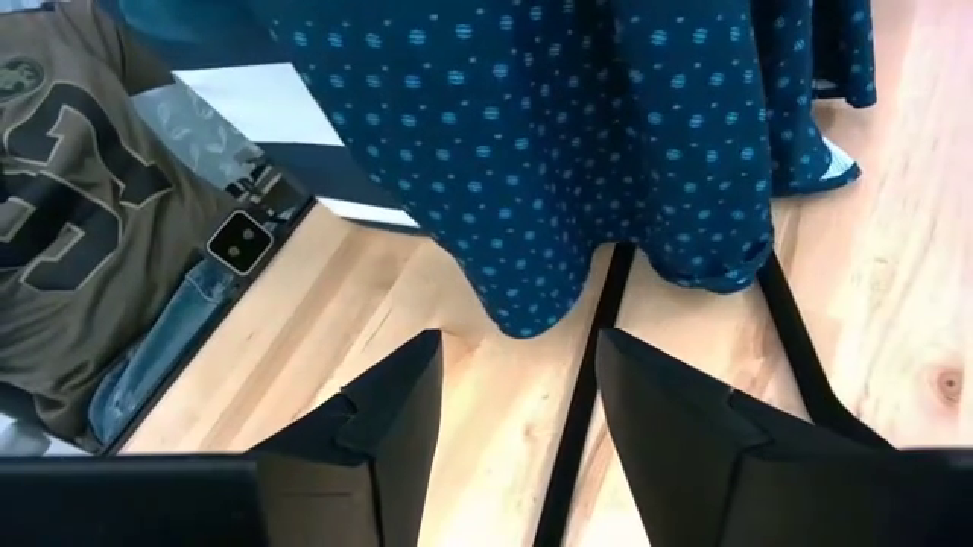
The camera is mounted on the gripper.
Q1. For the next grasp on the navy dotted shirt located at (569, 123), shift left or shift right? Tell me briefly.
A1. Hmm, right.

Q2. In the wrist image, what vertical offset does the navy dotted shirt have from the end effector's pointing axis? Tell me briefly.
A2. 4.1 cm up in the wrist view.

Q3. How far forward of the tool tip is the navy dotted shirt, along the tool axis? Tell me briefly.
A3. Around 12.6 cm to go.

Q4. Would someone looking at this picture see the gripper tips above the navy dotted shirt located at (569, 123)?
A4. No.

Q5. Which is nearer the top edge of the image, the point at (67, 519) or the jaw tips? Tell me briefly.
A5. The jaw tips are nearer the top of the image than the point at (67, 519).

